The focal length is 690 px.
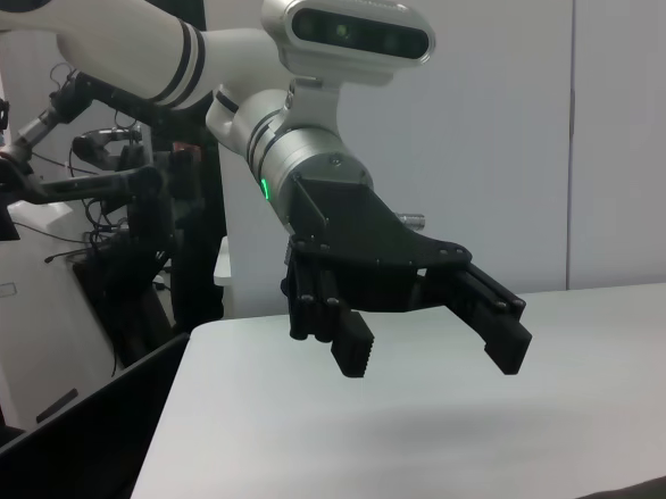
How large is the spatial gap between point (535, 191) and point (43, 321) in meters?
1.199

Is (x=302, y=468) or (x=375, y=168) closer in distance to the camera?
(x=302, y=468)

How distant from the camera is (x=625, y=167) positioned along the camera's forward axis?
31.44 inches

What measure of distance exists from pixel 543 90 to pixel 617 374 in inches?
13.77

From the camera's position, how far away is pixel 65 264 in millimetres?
1566

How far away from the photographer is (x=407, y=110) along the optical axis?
77.0 centimetres

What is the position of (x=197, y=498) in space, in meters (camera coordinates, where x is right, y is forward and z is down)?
(-0.083, 0.427, 0.153)

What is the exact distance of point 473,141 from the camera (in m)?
0.782

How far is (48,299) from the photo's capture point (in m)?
1.567

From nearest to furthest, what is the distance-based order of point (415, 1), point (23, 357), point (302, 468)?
point (302, 468)
point (415, 1)
point (23, 357)

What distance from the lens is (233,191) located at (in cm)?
78.2

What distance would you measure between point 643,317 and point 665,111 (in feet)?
0.826

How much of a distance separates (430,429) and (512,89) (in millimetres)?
435

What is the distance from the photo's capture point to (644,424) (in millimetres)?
476

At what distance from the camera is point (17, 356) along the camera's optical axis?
1582 mm

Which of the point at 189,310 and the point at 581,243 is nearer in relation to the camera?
the point at 581,243

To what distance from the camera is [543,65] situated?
76.6cm

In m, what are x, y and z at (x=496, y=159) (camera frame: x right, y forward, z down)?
(0.187, 0.789, -0.103)

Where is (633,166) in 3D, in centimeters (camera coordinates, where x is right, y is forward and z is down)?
(34.8, 79.9, -9.6)

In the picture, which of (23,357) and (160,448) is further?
(23,357)

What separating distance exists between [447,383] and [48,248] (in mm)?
1249

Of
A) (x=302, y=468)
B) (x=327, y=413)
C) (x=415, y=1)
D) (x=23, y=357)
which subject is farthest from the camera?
(x=23, y=357)

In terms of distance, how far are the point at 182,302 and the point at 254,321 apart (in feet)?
3.431
